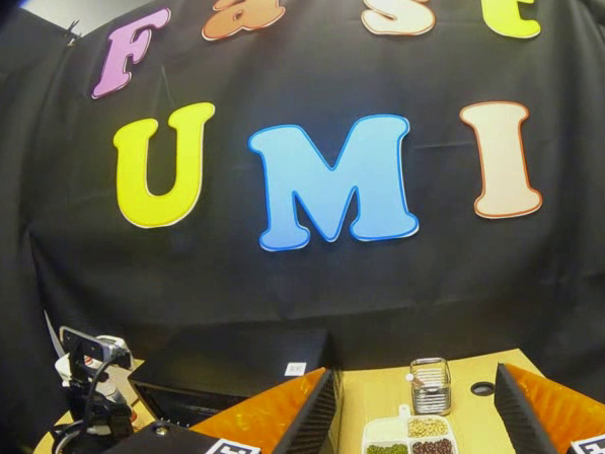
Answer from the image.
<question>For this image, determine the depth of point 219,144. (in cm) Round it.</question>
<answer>around 69 cm</answer>
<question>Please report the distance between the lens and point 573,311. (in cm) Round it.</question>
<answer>around 56 cm</answer>
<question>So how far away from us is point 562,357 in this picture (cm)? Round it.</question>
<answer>around 56 cm</answer>
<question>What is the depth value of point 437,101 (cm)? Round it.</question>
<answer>around 61 cm</answer>
